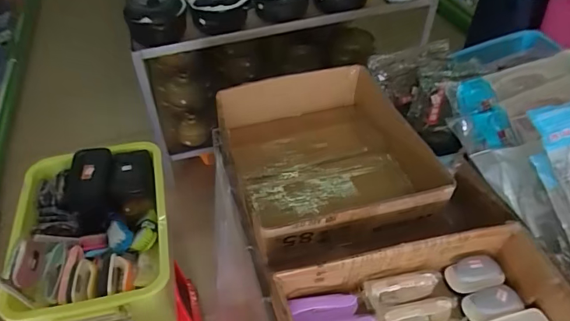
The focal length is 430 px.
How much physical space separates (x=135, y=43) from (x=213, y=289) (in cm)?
103.6

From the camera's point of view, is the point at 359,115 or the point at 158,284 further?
the point at 359,115

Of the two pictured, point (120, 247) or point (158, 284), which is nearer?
point (158, 284)

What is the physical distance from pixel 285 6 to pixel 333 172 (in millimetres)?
824

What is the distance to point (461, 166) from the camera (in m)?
0.956

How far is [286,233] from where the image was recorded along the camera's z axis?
85.8 cm

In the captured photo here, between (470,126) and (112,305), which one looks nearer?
(112,305)

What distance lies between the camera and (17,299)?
2.766 ft

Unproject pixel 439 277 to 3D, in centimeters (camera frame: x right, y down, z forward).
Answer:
(29.3, 22.5, 82.9)

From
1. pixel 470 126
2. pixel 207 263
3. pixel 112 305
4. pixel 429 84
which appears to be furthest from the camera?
pixel 207 263

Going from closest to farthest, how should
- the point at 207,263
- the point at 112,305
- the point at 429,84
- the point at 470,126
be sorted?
the point at 112,305 → the point at 470,126 → the point at 429,84 → the point at 207,263

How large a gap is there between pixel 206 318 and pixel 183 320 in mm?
278

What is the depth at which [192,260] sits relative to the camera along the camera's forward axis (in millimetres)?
1728

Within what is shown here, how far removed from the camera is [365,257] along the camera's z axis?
0.802 m

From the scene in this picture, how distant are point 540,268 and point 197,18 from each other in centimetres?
140.6

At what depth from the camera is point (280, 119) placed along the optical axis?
4.155ft

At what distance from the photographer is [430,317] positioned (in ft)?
2.607

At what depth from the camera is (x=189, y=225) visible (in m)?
2.163

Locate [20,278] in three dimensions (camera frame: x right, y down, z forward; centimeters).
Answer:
(-59.1, 26.2, 89.0)

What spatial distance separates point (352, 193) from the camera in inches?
44.47

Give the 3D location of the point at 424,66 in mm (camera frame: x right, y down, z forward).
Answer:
(367, -247, 1200)

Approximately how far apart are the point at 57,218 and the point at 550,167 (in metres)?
1.114

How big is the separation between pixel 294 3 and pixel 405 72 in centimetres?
63.2
